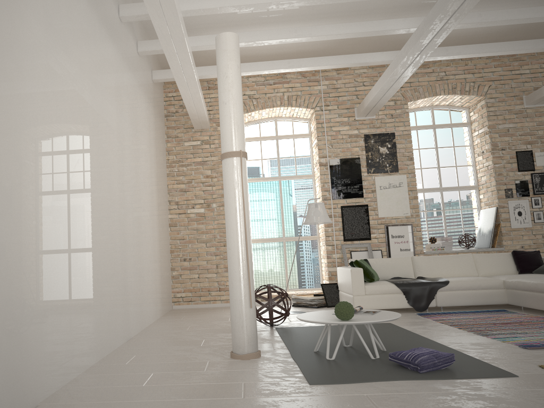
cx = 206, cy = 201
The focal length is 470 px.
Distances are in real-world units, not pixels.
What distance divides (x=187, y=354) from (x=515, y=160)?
302 inches

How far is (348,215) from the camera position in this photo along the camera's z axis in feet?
29.5

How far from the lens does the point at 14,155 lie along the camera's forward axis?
3.08m

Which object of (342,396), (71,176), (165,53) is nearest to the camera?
(342,396)

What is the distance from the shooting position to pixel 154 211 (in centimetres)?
788

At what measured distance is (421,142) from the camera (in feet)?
32.0

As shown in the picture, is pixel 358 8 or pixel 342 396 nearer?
pixel 342 396

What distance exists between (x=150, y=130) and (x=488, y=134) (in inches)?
253

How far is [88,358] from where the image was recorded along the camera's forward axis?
4240 millimetres

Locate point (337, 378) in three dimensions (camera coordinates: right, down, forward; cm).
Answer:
(94, 128, 342)

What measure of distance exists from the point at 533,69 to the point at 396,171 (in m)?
3.30

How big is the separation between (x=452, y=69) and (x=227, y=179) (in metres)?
6.97

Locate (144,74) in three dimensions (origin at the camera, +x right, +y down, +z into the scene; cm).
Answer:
(-101, -205, 767)

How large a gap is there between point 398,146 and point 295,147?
2.01 metres

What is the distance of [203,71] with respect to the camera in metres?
8.29

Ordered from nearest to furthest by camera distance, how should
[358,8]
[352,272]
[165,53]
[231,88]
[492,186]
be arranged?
[231,88]
[165,53]
[352,272]
[358,8]
[492,186]

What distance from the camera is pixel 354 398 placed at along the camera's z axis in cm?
297

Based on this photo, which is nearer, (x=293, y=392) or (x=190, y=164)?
(x=293, y=392)

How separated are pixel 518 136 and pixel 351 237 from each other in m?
3.68

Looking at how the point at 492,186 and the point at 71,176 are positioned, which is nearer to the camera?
the point at 71,176

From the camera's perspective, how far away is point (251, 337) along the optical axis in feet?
14.1

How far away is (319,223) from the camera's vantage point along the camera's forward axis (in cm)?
759

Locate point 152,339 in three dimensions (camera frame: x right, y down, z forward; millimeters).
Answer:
(-638, 1632, 5595)
